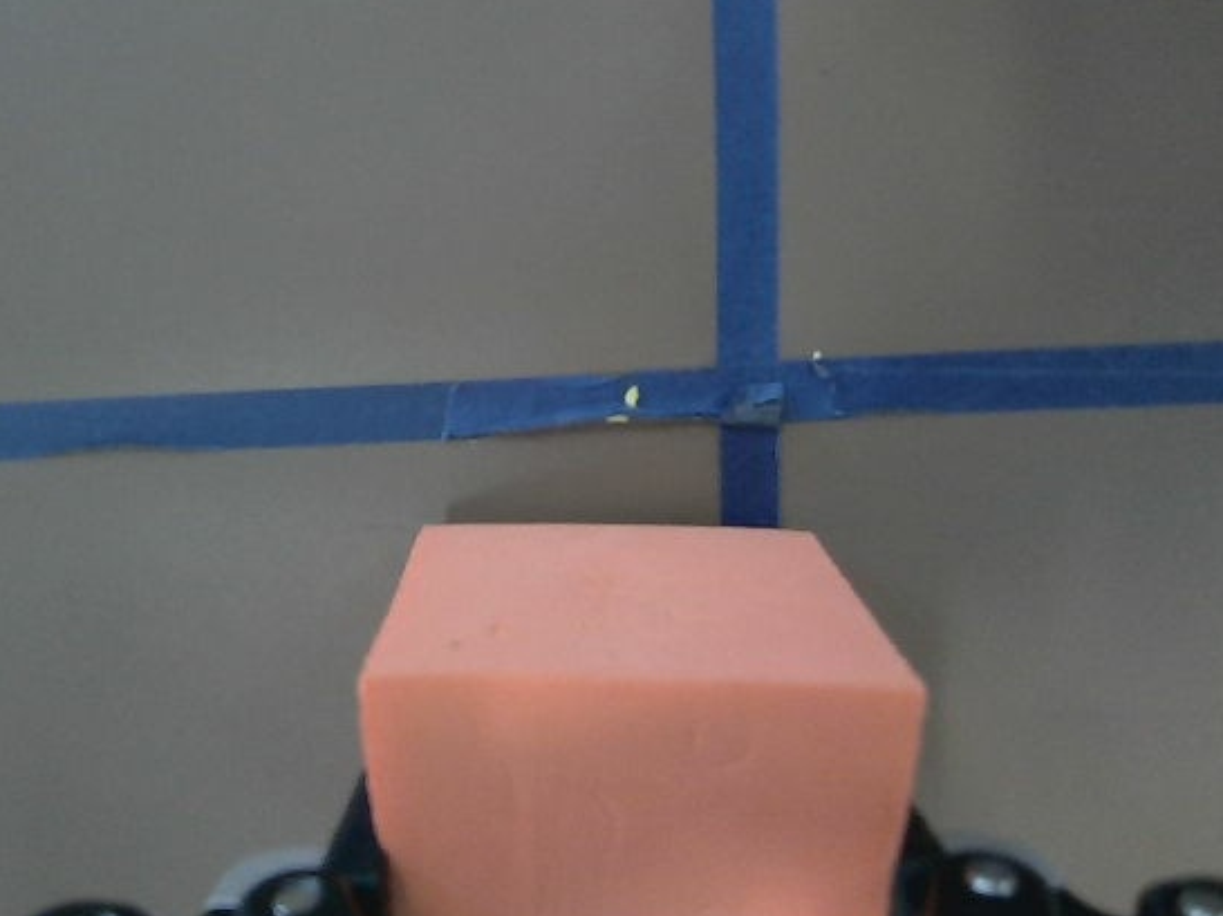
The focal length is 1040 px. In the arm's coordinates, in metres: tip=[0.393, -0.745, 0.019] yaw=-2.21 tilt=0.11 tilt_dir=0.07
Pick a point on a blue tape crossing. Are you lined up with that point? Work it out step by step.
Blue tape crossing: at (744, 402)
Spot straight below the gripper: (612, 779)
Offset right in the picture: about 0.023 m
Offset up in the picture: about 0.057 m
Picture right, in the arm's axes = (cos(yaw), sin(yaw)) = (cos(-2.21), sin(-2.21)) = (-0.597, -0.803)
Picture up, in the arm's axes = (-sin(yaw), cos(yaw)) = (0.803, -0.597)
Move = offset right * picture right + offset up * picture up = 0.023 * (-0.597, -0.803) + 0.057 * (0.803, -0.597) = (0.032, -0.052) m
Target = tip + move = (0.393, -0.745) + (0.032, -0.052) = (0.425, -0.797) m
Distance to move = sqrt(0.032^2 + (-0.052)^2) = 0.061 m
Lined up (within 0.02 m)? 0.061 >= 0.02, so no
